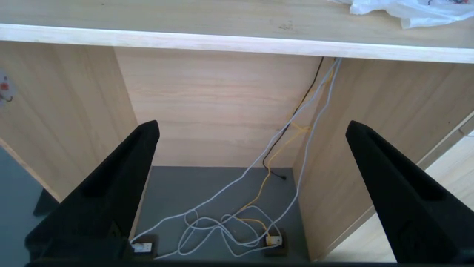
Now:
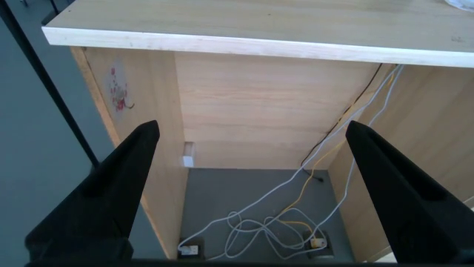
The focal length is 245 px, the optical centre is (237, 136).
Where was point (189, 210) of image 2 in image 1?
[147, 207]
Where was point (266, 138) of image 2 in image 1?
[223, 135]
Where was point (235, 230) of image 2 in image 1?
[190, 227]
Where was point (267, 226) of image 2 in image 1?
[223, 224]
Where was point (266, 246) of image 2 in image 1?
[220, 243]
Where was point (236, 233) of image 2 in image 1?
[191, 230]
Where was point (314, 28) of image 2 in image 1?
[83, 12]
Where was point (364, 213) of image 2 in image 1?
[316, 211]
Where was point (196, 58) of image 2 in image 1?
[135, 56]
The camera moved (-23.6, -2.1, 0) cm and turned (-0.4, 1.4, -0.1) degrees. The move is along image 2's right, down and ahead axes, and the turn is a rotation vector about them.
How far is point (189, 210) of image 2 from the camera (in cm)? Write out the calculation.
In image 1: (147, 207)
Lens distortion: small
Corrected for the turn = (147, 207) rotated by (0.4, -1.4, 0.1) degrees = (140, 206)
Parallax in x = 140 - 189 = -49 px
Pixels from centre = 140 - 237 = -97 px
Depth = (focal length * move right - pixels from centre * move ahead) / parallax = (245 * (-23.6) - (-97) * 0) / (-49) = (-5782 - 0) / (-49) = -5782 / (-49) = 118.0 cm
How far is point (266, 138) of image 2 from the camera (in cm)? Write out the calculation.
In image 1: (223, 135)
Lens distortion: small
Corrected for the turn = (223, 135) rotated by (0.4, -1.4, 0.1) degrees = (217, 133)
Parallax in x = 217 - 266 = -49 px
Pixels from centre = 217 - 237 = -20 px
Depth = (focal length * move right - pixels from centre * move ahead) / parallax = (245 * (-23.6) - (-20) * 0) / (-49) = (-5782 - 0) / (-49) = -5782 / (-49) = 118.0 cm
